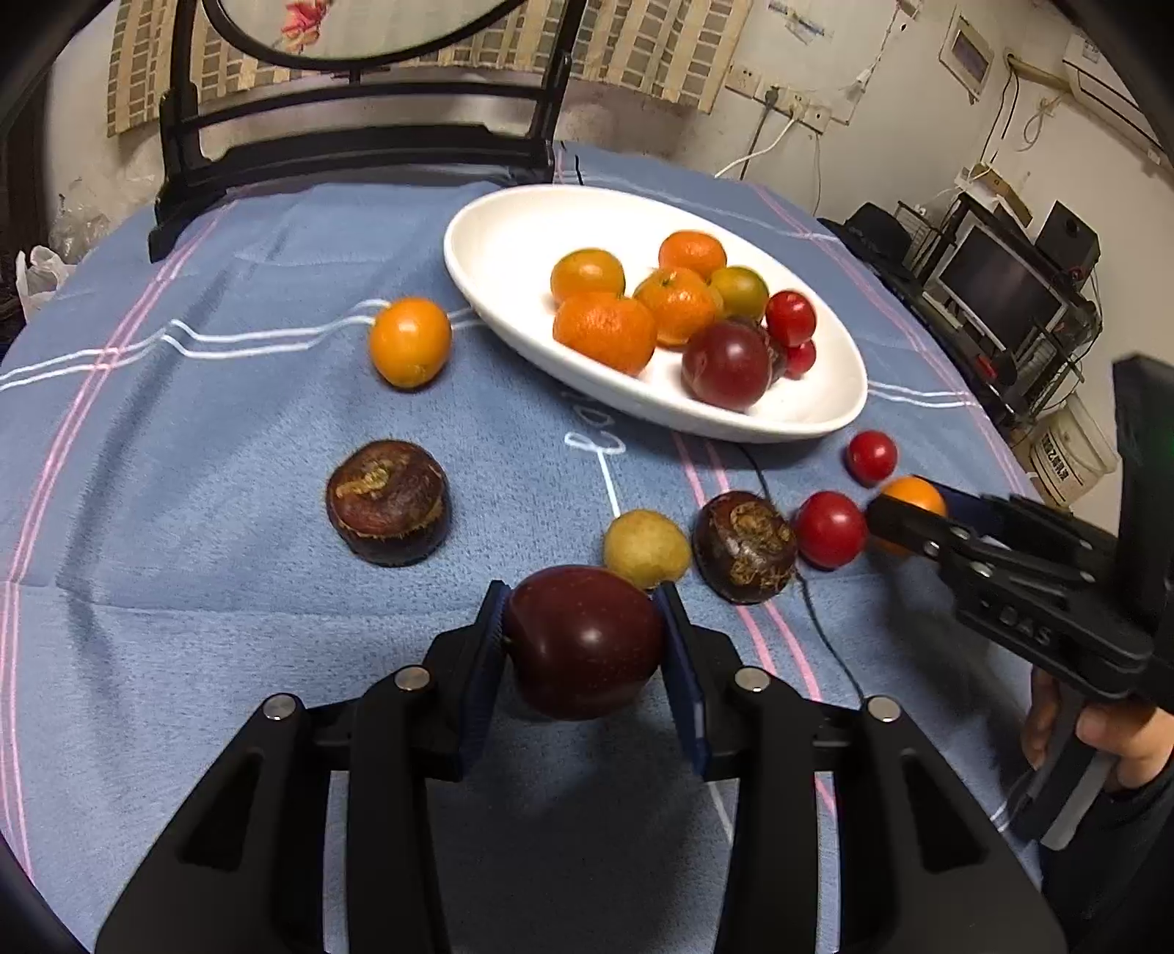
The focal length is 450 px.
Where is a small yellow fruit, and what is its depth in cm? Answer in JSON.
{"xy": [646, 547], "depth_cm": 13.7}
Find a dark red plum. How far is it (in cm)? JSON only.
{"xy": [584, 641], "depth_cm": 9.0}
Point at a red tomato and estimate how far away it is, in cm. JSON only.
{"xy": [830, 529], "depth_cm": 16.0}
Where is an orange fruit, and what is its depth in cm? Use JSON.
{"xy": [910, 496], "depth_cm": 16.1}
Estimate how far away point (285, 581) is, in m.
0.118
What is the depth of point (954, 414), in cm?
29.8
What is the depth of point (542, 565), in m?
0.147
